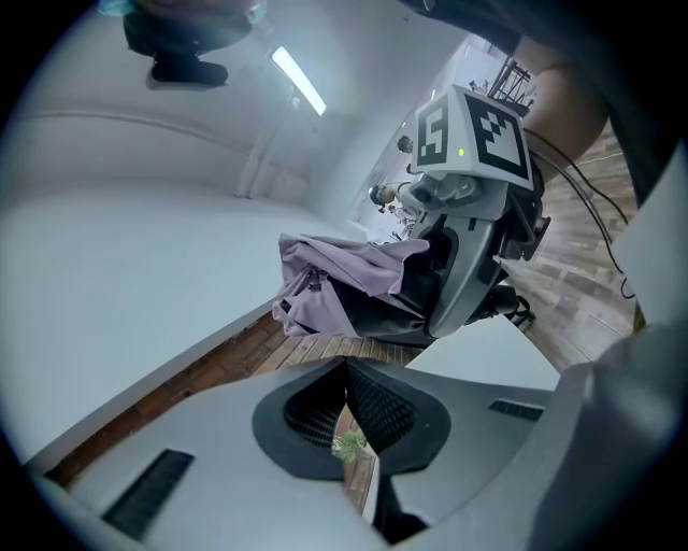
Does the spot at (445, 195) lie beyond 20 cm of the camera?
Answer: No.
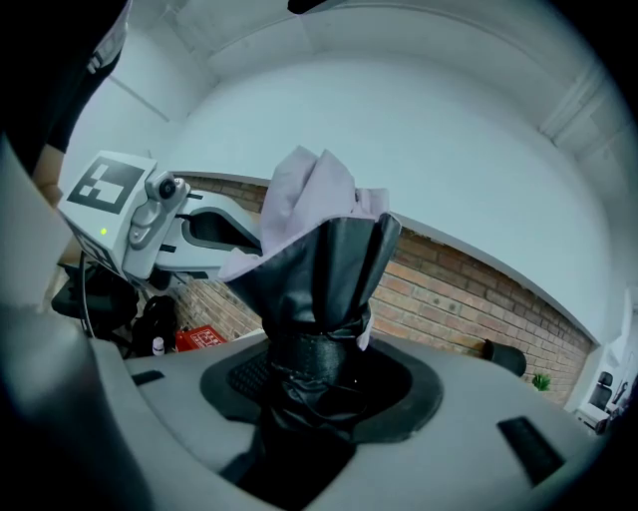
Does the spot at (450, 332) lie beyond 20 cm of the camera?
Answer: Yes.
